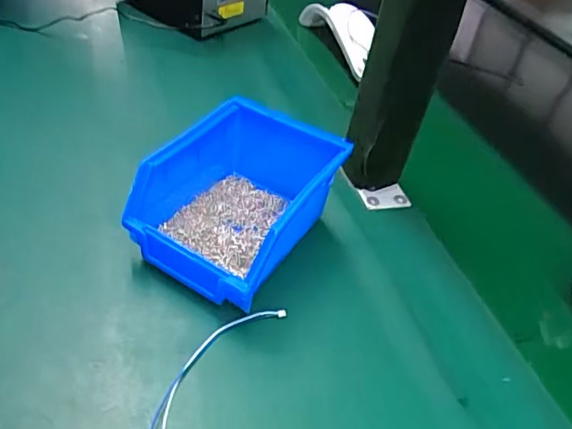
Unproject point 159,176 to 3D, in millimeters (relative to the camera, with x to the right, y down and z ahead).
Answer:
(-91, -27, 369)

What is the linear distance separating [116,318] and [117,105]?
309 mm

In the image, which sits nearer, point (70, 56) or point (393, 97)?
point (393, 97)

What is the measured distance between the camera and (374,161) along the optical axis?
470 millimetres

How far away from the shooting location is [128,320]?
33.8 centimetres

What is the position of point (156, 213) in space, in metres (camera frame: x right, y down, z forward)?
(-0.095, -0.001, 0.382)

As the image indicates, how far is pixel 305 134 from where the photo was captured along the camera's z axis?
0.408 metres

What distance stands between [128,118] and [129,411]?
0.346 m

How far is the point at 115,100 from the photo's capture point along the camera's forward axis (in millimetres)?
571

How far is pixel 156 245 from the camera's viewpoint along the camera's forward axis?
0.357 m

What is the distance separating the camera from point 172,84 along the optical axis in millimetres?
601

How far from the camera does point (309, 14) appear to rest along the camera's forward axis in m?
0.742

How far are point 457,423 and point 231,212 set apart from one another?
0.210 m

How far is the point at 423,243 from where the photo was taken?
0.447 metres

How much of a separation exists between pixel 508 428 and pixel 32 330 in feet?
0.957

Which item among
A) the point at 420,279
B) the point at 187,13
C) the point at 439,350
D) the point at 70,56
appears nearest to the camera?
the point at 439,350

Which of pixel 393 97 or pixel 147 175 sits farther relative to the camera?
pixel 393 97

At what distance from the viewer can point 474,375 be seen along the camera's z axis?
0.356 metres

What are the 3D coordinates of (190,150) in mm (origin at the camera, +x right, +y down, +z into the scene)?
(-72, -48, 391)

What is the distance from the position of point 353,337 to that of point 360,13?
483mm

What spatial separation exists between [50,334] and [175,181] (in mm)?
137

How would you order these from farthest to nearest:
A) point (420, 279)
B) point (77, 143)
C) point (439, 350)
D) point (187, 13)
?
1. point (187, 13)
2. point (77, 143)
3. point (420, 279)
4. point (439, 350)
